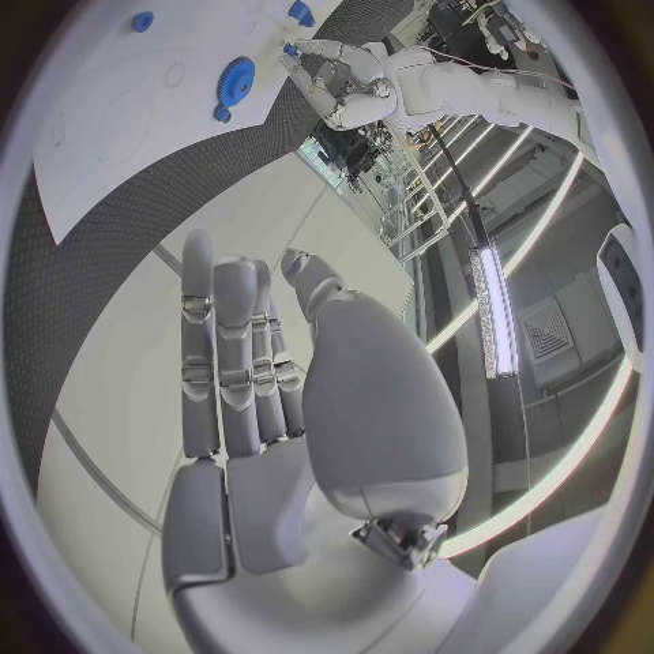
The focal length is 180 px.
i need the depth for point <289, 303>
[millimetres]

About 1099 mm.

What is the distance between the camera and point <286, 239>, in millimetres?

About 1123 mm.

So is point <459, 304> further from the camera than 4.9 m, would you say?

No.

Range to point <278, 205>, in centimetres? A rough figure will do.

About 110 cm.

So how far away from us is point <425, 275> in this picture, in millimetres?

About 2494 mm.

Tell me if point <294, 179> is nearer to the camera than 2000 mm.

Yes.

